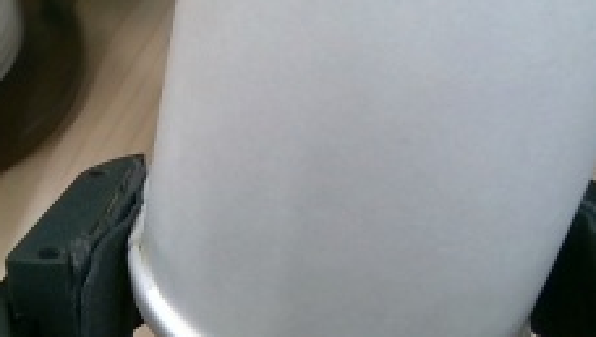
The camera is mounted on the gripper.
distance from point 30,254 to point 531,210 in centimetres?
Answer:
6.0 cm.
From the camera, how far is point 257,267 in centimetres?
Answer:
6.6 cm.
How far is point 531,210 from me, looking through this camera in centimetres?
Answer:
6.5 cm.
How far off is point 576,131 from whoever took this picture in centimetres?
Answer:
6.2 cm.
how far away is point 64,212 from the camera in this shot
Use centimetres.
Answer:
8.0 cm.
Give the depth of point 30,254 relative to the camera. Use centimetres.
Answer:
6.9 cm.
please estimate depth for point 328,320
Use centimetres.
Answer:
6.6 cm.
